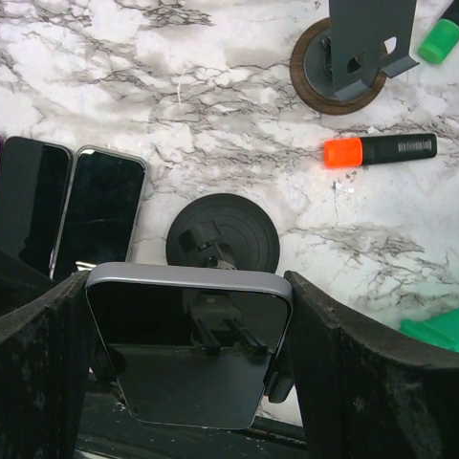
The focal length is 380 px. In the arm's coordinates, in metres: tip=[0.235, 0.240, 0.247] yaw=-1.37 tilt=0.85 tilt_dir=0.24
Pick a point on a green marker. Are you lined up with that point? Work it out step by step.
Green marker: at (429, 52)
Where the gripper would land, going straight down: (190, 281)
Offset right in the picture: about 0.208 m
Offset up in the picture: about 0.181 m
Picture right, in the arm's axes = (cos(yaw), sin(yaw)) = (cos(-1.37), sin(-1.37)) = (0.199, -0.980)
Picture up, in the arm's axes = (-sin(yaw), cos(yaw)) = (0.980, 0.199)
Move = offset right * picture right + offset up * picture up = 0.208 * (0.199, -0.980) + 0.181 * (0.980, 0.199) = (0.219, -0.168) m
Target = tip + move = (0.235, 0.240) + (0.219, -0.168) = (0.454, 0.072) m
Length of the move = sqrt(0.219^2 + (-0.168)^2) = 0.276 m
Lined up (within 0.02 m)? 0.276 >= 0.02, so no
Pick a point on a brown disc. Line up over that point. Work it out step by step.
Brown disc: at (315, 100)
Where the gripper would land, going straight down: (190, 281)
Offset right in the picture: about 0.102 m
Offset up in the picture: about 0.141 m
Picture right, in the arm's axes = (cos(yaw), sin(yaw)) = (cos(-1.37), sin(-1.37)) = (0.199, -0.980)
Picture up, in the arm's axes = (-sin(yaw), cos(yaw)) = (0.980, 0.199)
Move = offset right * picture right + offset up * picture up = 0.102 * (0.199, -0.980) + 0.141 * (0.980, 0.199) = (0.158, -0.072) m
Target = tip + move = (0.235, 0.240) + (0.158, -0.072) = (0.393, 0.168) m
Length of the move = sqrt(0.158^2 + (-0.072)^2) = 0.174 m
Already lined up (within 0.02 m)? 0.174 >= 0.02, so no
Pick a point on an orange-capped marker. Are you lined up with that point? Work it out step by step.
Orange-capped marker: at (356, 152)
Where the gripper would land, going straight down: (190, 281)
Offset right in the picture: about 0.139 m
Offset up in the picture: about 0.089 m
Picture right, in the arm's axes = (cos(yaw), sin(yaw)) = (cos(-1.37), sin(-1.37)) = (0.199, -0.980)
Picture up, in the arm's axes = (-sin(yaw), cos(yaw)) = (0.980, 0.199)
Move = offset right * picture right + offset up * picture up = 0.139 * (0.199, -0.980) + 0.089 * (0.980, 0.199) = (0.115, -0.119) m
Target = tip + move = (0.235, 0.240) + (0.115, -0.119) = (0.350, 0.121) m
Length of the move = sqrt(0.115^2 + (-0.119)^2) = 0.165 m
Lined up (within 0.02 m)? 0.165 >= 0.02, so no
